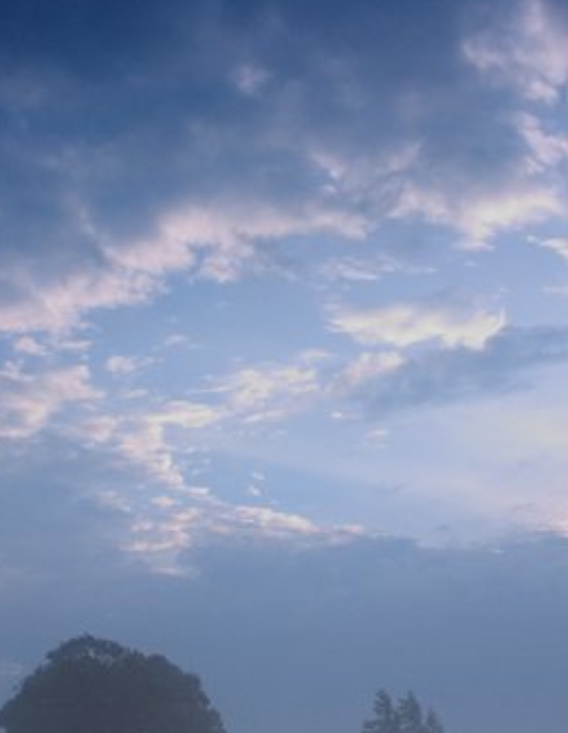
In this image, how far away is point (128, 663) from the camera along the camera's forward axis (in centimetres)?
6870

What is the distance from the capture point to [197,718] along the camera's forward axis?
7422 centimetres

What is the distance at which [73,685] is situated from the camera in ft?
212

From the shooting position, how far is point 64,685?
64656 millimetres

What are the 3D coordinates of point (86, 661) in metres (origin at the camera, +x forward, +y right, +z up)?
(66.27, -13.95, -20.75)

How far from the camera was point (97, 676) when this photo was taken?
65892mm

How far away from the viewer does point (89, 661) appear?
2612 inches

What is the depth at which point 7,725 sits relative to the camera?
2547 inches

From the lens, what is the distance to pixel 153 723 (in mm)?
67507

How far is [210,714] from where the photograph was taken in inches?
3103
